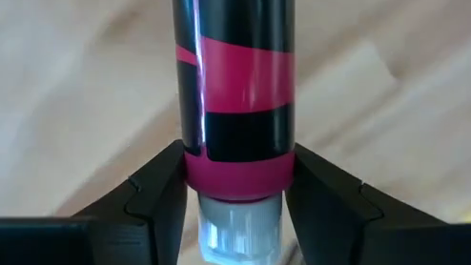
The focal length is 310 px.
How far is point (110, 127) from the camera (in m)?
0.153
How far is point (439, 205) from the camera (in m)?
0.223
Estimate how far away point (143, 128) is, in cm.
15.5
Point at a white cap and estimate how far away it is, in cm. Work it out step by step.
Position in the image: (238, 224)
Edges: (199, 233), (279, 233)
Apparent size = 279 - 199 = 80 px
Real size ≈ 2.3 cm
Depth = focal length · real size / apparent size = 310 · 2.3 / 80 = 8.9 cm
